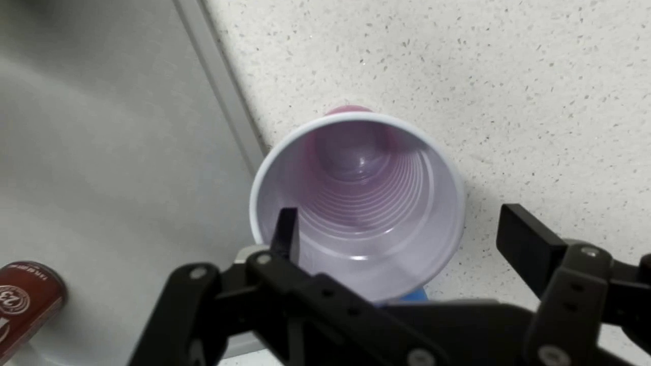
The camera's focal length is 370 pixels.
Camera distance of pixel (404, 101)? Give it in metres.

0.256 metres

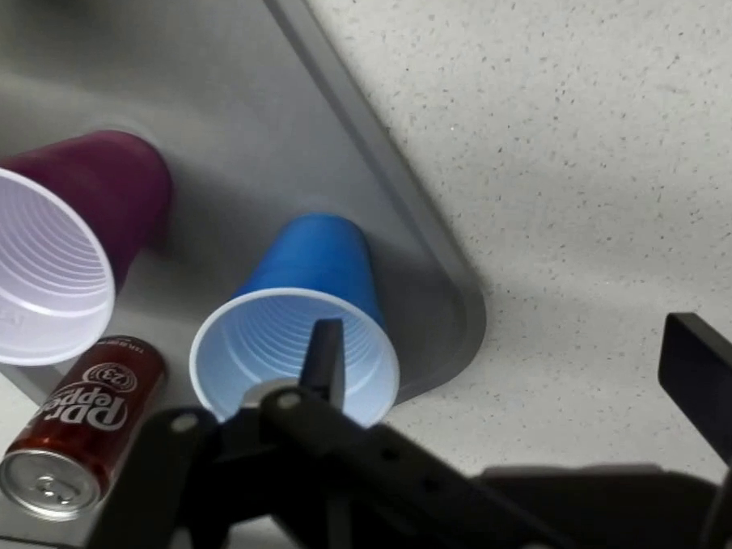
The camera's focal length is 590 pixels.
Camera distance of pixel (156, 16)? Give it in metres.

0.308 metres

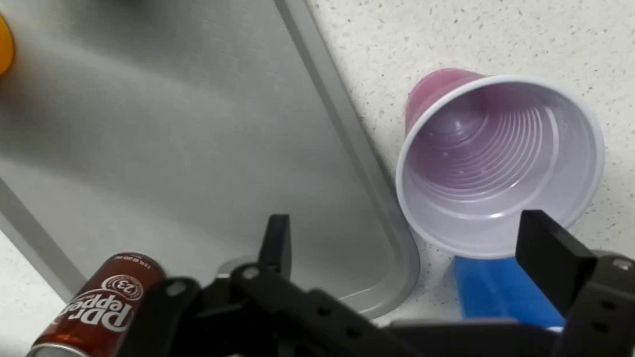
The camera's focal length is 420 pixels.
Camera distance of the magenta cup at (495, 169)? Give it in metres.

0.262 metres

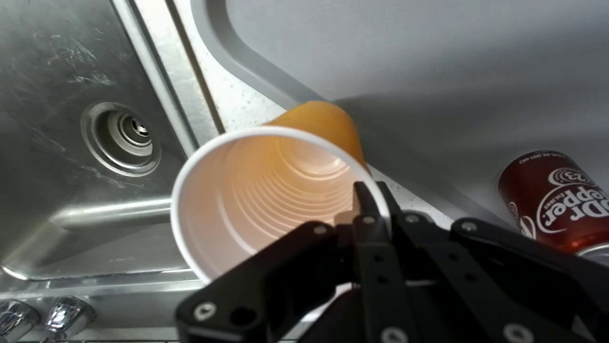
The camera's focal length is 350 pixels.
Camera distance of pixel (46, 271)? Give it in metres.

0.487 metres

